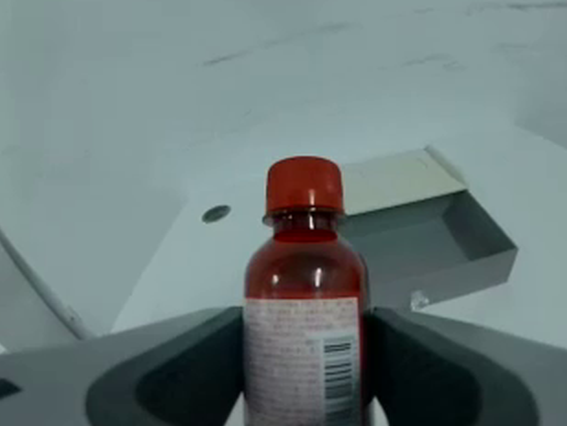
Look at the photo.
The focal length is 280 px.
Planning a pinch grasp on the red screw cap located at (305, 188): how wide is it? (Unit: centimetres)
2
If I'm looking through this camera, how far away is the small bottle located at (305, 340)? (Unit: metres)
0.07
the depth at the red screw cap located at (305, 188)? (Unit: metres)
0.09
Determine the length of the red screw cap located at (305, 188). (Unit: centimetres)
3
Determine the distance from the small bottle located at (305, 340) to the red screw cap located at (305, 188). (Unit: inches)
2
